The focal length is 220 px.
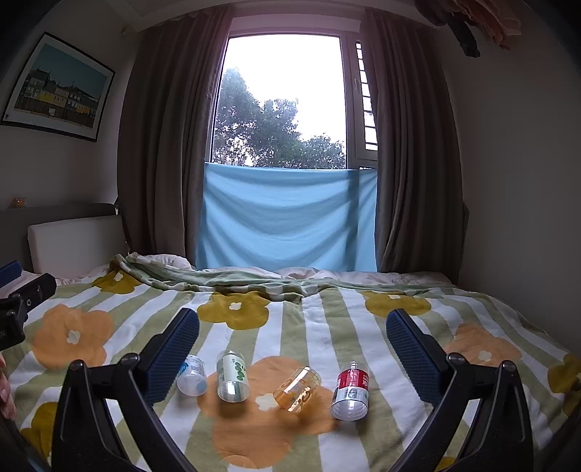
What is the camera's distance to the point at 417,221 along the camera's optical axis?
1.106 metres

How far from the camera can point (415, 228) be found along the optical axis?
1.116 metres

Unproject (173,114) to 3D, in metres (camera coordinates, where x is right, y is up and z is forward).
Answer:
(-0.670, 0.758, 0.975)

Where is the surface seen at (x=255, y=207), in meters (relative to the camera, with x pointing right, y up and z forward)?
(-0.206, 0.233, 1.269)

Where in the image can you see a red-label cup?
(350, 390)

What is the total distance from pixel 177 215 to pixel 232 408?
3.258 ft

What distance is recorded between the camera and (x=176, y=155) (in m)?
1.008

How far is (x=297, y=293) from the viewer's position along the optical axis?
2.653 feet

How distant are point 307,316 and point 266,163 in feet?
3.226

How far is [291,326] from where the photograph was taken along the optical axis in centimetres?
62.7

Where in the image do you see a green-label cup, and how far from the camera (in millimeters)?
(232, 376), 346 millimeters

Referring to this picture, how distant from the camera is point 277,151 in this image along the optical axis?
1.301m

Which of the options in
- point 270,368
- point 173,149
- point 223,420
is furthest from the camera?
point 173,149

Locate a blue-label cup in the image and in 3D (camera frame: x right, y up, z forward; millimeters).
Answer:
[193, 376], at (-181, -238, 336)

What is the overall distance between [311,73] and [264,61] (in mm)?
360

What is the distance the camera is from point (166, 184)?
1.019 metres

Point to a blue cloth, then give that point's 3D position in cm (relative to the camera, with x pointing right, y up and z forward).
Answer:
(287, 218), at (-2.0, 17.3, 129.6)

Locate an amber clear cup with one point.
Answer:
(299, 389)

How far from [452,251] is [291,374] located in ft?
3.868

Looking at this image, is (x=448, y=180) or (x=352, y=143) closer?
(x=448, y=180)

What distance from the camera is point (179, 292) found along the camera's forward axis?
2.533 ft

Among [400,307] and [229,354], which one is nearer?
[229,354]

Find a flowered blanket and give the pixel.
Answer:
(312, 327)
